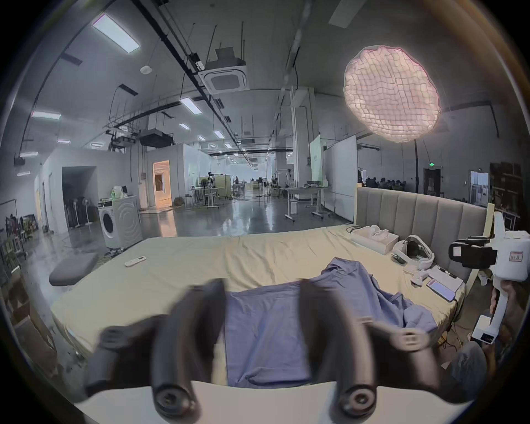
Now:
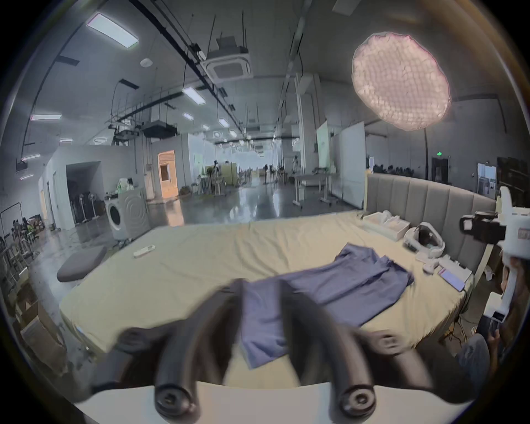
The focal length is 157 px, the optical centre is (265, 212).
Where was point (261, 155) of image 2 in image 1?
[255, 168]
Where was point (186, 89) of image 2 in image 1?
[183, 99]
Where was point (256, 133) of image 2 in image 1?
[250, 145]
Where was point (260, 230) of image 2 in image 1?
[250, 244]
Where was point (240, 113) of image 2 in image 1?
[236, 125]
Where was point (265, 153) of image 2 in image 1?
[259, 166]
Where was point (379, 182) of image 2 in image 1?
[368, 195]
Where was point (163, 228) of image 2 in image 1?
[155, 239]
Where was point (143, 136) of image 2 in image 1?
[139, 144]
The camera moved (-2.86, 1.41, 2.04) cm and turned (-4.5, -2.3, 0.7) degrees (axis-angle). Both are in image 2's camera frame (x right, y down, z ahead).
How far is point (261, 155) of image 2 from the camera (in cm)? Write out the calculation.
Same point in image 1: (255, 168)
Lens distortion: small
Corrected for the turn = (255, 168) rotated by (4.5, 2.3, -0.7) degrees = (261, 155)
Disparity in x = 261 − 261 = 0 px, too small to triangulate
Depth by eye ≈ 674.2 cm
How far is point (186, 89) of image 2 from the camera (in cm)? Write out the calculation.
Same point in image 1: (183, 99)
Lens distortion: too large to triangulate
Depth by eye ≈ 305.2 cm
